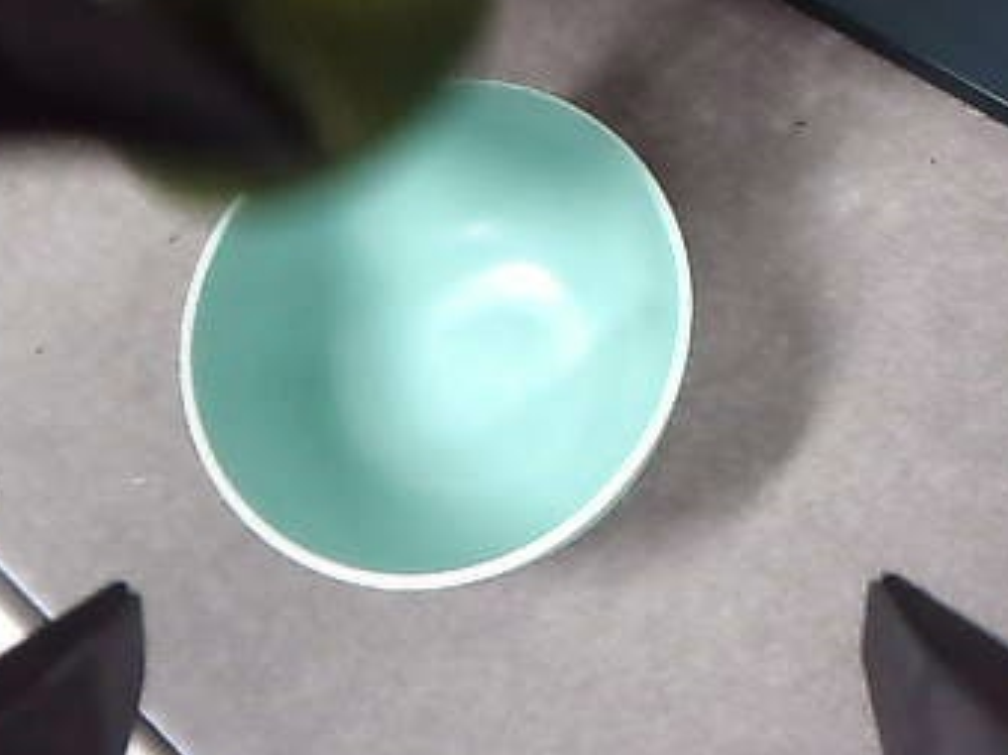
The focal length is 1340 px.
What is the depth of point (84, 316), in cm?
38.7
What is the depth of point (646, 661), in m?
0.32
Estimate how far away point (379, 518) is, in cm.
31.5
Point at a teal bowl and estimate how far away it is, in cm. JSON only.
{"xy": [435, 337], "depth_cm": 35.1}
